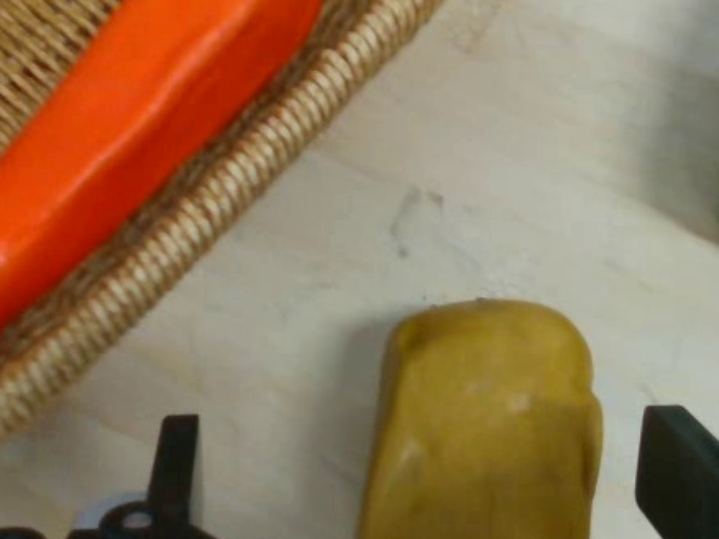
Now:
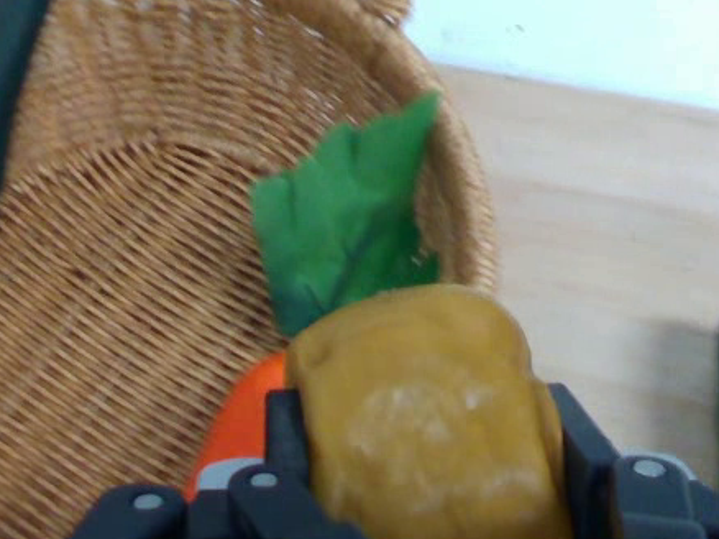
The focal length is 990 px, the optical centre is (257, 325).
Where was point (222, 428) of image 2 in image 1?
out of view
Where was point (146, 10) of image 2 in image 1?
out of view
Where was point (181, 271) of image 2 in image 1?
out of view
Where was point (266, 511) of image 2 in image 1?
on the gripper
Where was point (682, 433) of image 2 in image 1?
[700, 115]
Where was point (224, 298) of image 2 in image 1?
out of view
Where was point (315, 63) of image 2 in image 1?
out of view
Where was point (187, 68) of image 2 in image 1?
out of view
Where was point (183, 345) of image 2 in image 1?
out of view
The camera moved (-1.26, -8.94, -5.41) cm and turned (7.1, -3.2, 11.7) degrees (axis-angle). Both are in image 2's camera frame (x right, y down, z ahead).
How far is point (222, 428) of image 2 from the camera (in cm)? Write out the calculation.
Match in image 1: out of view, so can't triangulate
Depth by eye ≈ 32.2 cm
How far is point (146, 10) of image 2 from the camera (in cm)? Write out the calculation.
Match in image 1: out of view, so can't triangulate
Depth by eye ≈ 38.4 cm
